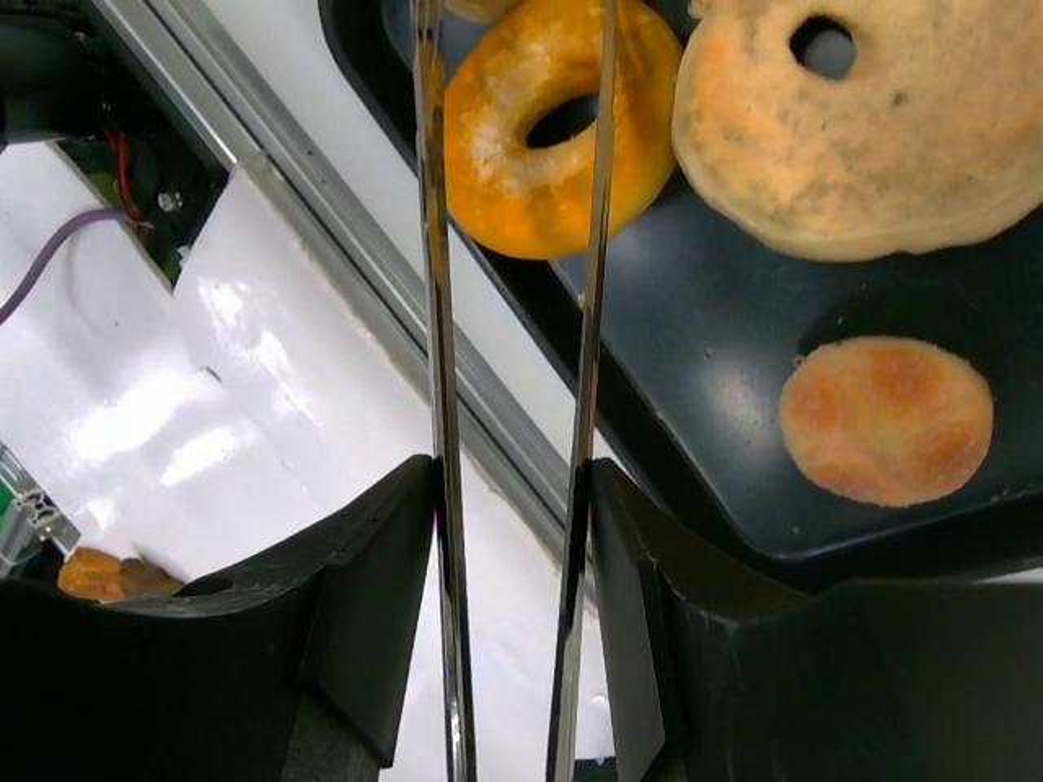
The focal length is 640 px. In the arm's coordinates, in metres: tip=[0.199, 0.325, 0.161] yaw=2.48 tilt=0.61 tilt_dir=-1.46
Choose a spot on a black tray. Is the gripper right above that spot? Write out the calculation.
Black tray: pixel (711, 313)
Where the gripper would land: (675, 301)
Offset right in the image ≈ 0.015 m
Offset up in the image ≈ -0.003 m
Image right, in the arm's axes = (cos(yaw), sin(yaw)) = (cos(2.48), sin(2.48)) = (-0.789, 0.614)
Image up, in the arm's axes = (-sin(yaw), cos(yaw)) = (-0.614, -0.789)
Move = offset right · image right + offset up · image up = 0.015 · (-0.789, 0.614) + (-0.003) · (-0.614, -0.789) = (-0.010, 0.012) m
New position = tip + move = (0.199, 0.325) + (-0.010, 0.012) = (0.189, 0.337) m
Length of the move = √((-0.010)² + 0.012²) = 0.016 m
Lined up (within 0.02 m)? 0.016 < 0.02, so yes
